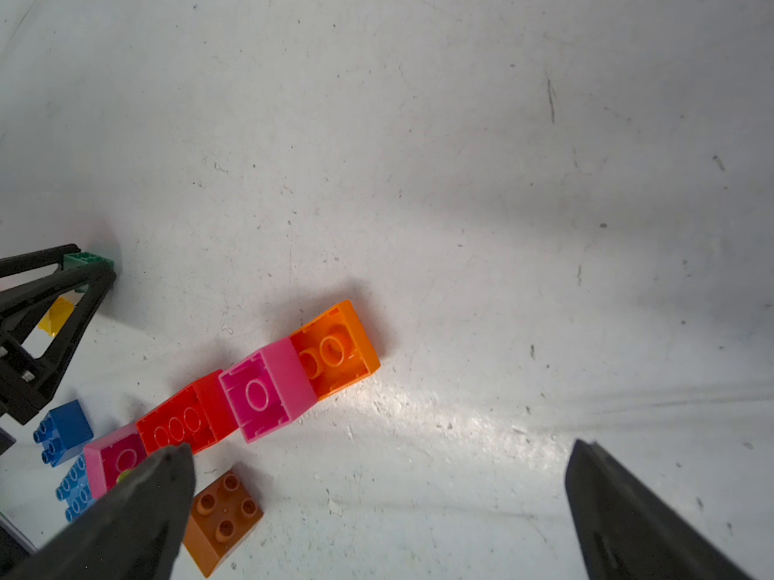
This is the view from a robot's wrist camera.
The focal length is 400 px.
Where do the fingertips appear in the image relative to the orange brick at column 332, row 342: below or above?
The fingertips appear below the orange brick at column 332, row 342 in the image.
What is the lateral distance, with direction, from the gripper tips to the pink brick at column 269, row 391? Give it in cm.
Estimate: 4.8 cm left.
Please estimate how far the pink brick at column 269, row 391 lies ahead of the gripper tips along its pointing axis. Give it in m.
Looks like 0.064 m.
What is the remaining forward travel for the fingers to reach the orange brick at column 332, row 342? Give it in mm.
Around 82 mm to go.
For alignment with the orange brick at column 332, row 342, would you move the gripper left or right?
Pretty sure it's left.
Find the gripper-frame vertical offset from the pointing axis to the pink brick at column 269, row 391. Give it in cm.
For the arm to point straight at the pink brick at column 269, row 391, its up/down shift in the gripper's frame is 4.2 cm down.
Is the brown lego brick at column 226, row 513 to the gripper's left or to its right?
Pretty sure it's left.
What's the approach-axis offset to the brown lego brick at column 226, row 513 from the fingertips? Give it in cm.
I'd say 6.6 cm.
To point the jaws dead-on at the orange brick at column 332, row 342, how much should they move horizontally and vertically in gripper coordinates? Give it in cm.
It's 2.3 cm left and 3.2 cm down in the gripper's frame.
